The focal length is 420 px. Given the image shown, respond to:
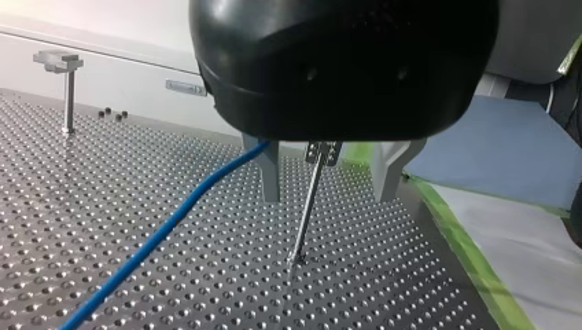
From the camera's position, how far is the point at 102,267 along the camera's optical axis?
1.134 feet

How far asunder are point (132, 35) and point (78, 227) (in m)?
1.142

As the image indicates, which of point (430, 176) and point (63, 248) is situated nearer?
point (63, 248)

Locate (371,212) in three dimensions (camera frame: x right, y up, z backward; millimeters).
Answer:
(106, -48, -587)

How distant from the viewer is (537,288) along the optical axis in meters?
0.496

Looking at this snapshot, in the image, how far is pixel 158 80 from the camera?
119.5 centimetres

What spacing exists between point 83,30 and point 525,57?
4.401ft

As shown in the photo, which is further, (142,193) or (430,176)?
(430,176)

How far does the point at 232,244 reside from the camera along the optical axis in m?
0.425

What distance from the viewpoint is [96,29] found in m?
1.353

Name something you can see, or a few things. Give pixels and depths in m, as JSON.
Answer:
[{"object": "thin post", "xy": [306, 212], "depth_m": 0.409}, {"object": "clip", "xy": [323, 153], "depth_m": 0.386}]

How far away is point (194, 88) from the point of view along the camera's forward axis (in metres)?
1.207

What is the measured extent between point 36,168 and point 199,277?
26.9 cm

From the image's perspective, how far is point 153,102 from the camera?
1.213 m

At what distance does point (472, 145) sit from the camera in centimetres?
103.9

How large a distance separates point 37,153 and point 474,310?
0.536 metres

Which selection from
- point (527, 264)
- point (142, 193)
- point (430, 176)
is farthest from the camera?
point (430, 176)

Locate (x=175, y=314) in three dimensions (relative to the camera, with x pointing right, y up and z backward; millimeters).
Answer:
(-90, -102, -314)
